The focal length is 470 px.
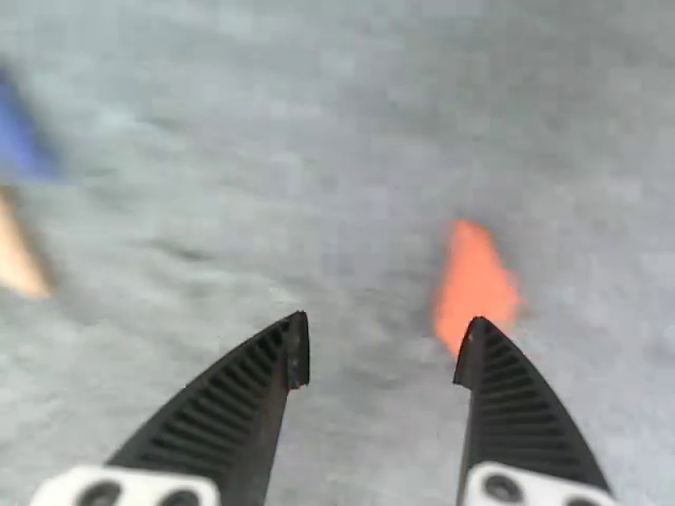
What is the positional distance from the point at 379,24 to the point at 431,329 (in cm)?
12.3

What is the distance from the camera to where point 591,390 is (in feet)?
0.72

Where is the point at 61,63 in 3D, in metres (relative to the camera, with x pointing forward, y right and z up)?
(0.166, -0.100, 0.066)

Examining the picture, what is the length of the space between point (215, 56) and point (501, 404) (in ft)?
0.47

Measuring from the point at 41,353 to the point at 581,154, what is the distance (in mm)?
237

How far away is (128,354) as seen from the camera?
208 mm

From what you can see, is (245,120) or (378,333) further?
(378,333)

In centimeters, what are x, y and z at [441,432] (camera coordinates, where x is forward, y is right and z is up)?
(22.7, 4.5, -8.5)

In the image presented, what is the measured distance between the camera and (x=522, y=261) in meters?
0.20

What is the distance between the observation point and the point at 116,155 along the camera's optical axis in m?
0.18

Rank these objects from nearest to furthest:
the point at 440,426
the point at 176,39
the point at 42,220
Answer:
the point at 176,39
the point at 42,220
the point at 440,426

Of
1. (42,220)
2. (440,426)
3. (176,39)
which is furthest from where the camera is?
(440,426)

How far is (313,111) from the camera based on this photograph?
0.568 feet

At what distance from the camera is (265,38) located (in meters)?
0.17

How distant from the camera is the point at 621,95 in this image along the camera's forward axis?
0.17 metres

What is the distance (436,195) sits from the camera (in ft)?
0.61

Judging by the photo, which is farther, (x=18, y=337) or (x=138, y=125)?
(x=18, y=337)

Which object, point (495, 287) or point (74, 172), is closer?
point (74, 172)

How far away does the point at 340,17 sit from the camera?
163 millimetres

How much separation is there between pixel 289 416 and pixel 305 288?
6.7 centimetres

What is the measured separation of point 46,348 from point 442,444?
0.18m

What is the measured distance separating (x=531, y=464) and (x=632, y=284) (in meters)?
0.15

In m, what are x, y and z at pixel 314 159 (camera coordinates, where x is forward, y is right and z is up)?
(0.179, -0.012, 0.035)
